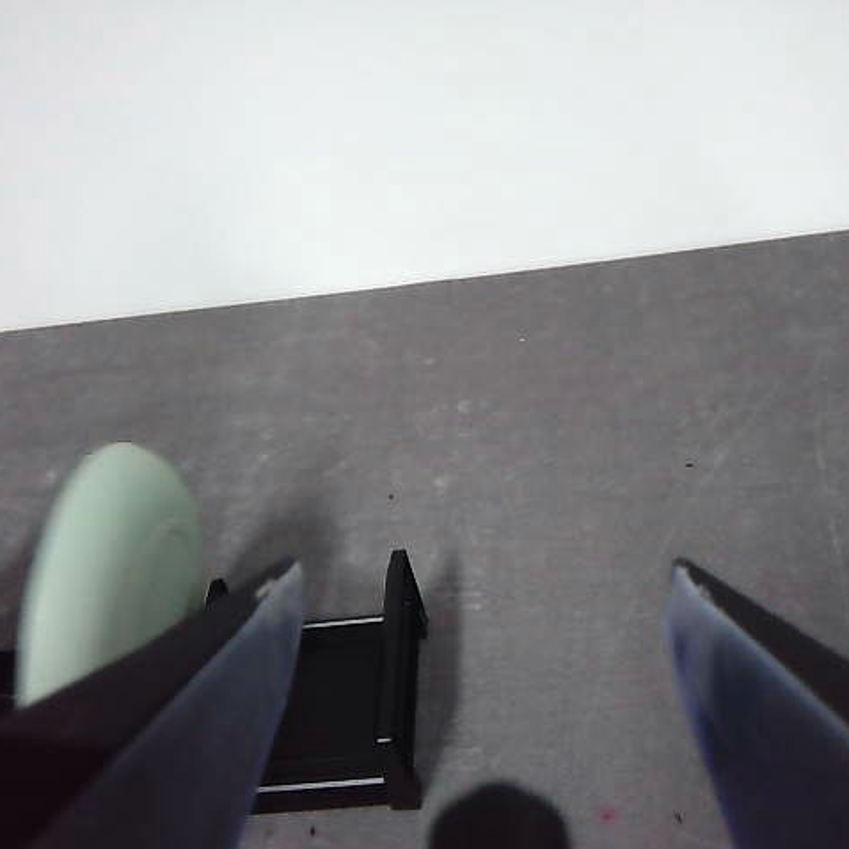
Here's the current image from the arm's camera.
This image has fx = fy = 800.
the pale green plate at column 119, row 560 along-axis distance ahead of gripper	19 cm
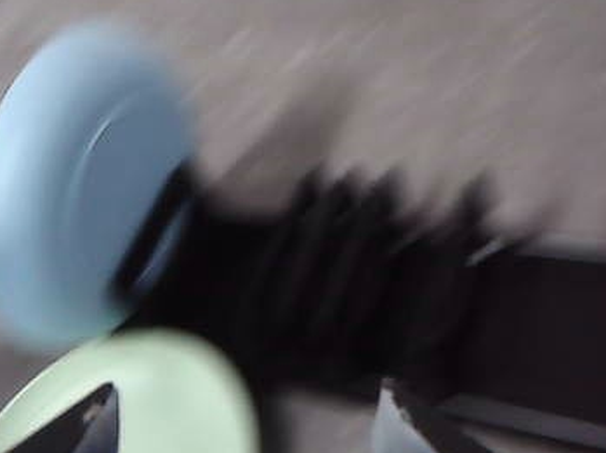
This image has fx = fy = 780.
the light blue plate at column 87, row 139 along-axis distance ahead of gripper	28 cm
